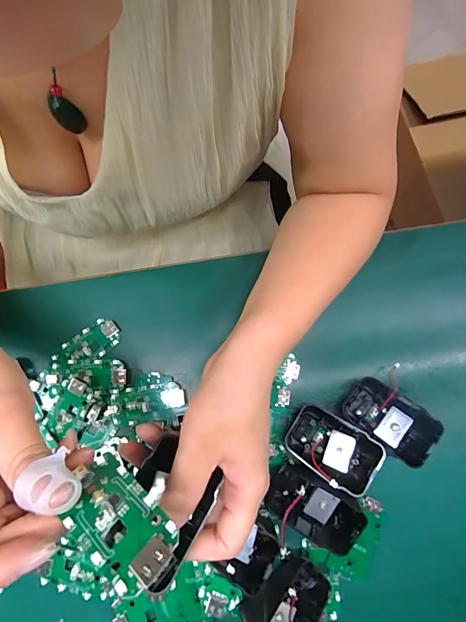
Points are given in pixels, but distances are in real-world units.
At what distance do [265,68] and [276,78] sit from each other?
0.011 metres

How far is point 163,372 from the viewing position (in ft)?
1.008

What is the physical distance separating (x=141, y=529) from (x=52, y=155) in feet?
0.753

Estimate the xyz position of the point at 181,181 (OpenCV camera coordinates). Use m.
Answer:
(-0.037, -0.091, 0.242)

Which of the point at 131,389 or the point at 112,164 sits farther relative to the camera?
the point at 131,389

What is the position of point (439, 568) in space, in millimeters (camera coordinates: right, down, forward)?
(171, 213, 284)

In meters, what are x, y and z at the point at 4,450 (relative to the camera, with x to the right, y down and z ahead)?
(-0.102, 0.062, 0.153)

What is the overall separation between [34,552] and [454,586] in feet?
1.064

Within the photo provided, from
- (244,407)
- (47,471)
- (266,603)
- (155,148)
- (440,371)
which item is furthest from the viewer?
(440,371)

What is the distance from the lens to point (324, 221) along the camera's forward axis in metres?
0.268

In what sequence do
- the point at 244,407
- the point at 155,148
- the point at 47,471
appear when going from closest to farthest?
the point at 47,471, the point at 244,407, the point at 155,148

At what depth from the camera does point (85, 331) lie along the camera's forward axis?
0.315 meters

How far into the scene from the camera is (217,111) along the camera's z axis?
0.197 meters

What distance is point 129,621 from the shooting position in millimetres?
265

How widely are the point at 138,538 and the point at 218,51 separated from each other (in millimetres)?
222

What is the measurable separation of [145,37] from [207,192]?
0.388 feet

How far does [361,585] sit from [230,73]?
14.75 inches

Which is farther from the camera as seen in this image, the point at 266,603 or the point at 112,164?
the point at 266,603

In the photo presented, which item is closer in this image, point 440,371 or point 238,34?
point 238,34

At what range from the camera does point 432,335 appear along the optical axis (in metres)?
0.318

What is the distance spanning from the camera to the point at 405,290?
0.333m

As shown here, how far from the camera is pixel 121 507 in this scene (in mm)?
148

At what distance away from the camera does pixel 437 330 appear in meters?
0.320
